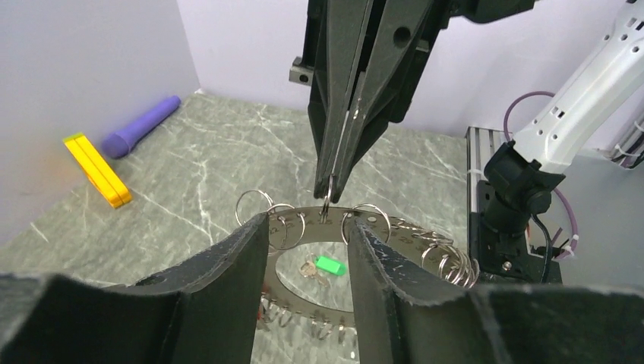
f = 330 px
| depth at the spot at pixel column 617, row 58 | 33.9 cm. |
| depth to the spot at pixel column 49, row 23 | 52.3 cm. |
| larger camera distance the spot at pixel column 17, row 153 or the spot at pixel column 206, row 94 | The spot at pixel column 206, row 94. |
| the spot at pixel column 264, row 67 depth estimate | 80.7 cm. |
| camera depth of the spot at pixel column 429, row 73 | 70.0 cm. |
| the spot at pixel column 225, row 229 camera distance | 54.0 cm. |
